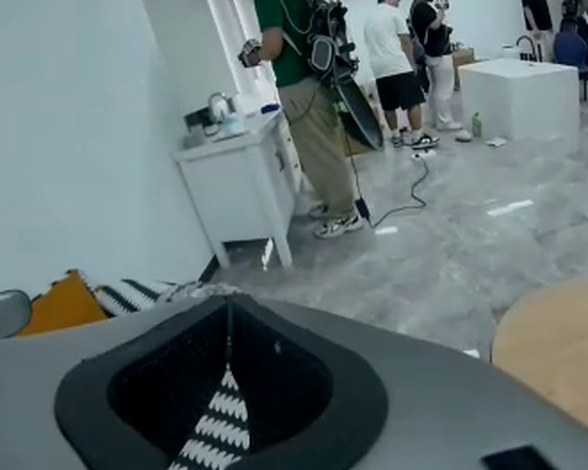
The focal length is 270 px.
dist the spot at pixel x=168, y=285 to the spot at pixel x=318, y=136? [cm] 107.1 cm.
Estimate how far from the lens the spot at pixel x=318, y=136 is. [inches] 54.8 in.
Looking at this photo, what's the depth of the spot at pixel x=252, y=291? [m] 1.467 m.
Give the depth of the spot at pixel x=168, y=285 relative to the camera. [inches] 28.6 in.
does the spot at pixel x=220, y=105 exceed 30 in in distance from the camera Yes.
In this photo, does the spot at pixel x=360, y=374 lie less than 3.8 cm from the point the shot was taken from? No.
